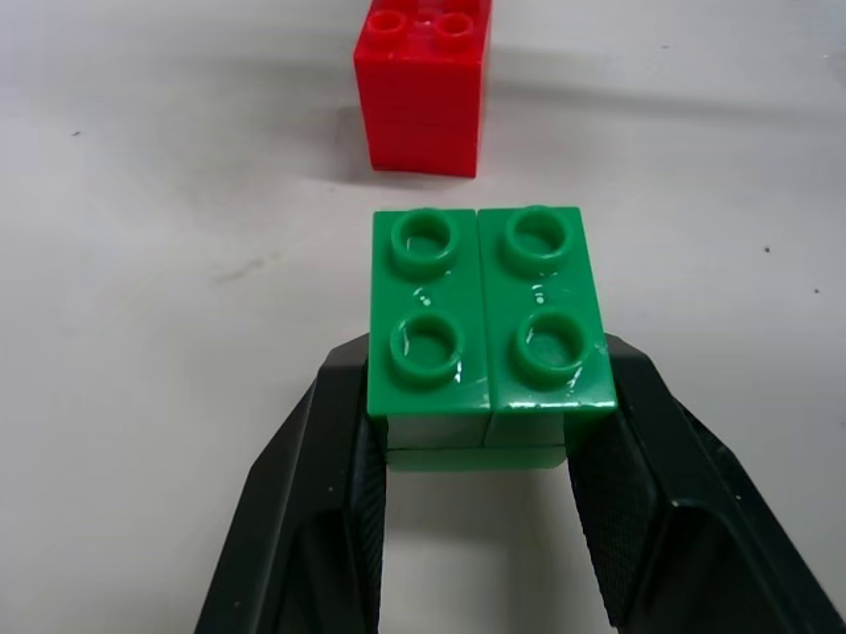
Should the photographer's focus distance for the green cube located at x=427, y=366 be set farther or nearer compared with that for the small red studded plastic brick located at x=421, y=52?
Nearer
Suppose a lens blur is added that grows stronger with distance from the camera. Which of the green cube located at x=427, y=366 or the small red studded plastic brick located at x=421, y=52 would be more blurred?
The small red studded plastic brick
